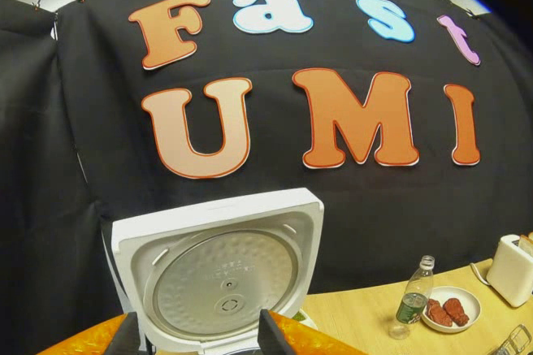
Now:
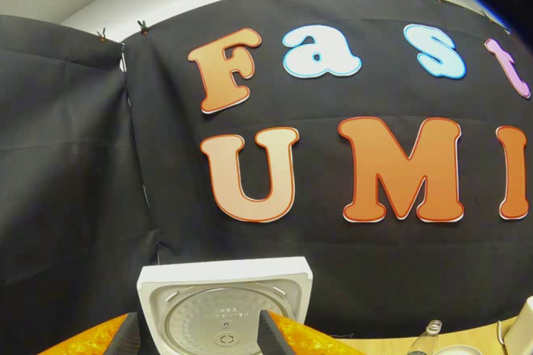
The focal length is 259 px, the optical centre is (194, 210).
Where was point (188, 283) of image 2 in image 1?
[180, 232]
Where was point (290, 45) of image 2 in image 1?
[241, 5]
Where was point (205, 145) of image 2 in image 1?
[146, 102]
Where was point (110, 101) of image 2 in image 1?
[39, 67]
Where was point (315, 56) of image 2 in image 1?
[267, 15]
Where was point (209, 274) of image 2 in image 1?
[207, 215]
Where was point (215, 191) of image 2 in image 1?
[160, 150]
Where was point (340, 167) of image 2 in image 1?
[296, 116]
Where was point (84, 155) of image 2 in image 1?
[12, 123]
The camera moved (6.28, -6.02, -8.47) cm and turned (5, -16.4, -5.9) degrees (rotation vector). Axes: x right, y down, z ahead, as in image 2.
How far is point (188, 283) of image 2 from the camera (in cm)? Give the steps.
In image 1: (180, 232)
Lens distortion: too large to triangulate
Estimated depth ≈ 31.8 cm
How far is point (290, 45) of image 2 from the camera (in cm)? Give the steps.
In image 1: (241, 5)
Lens distortion: too large to triangulate
Estimated depth ≈ 59.3 cm
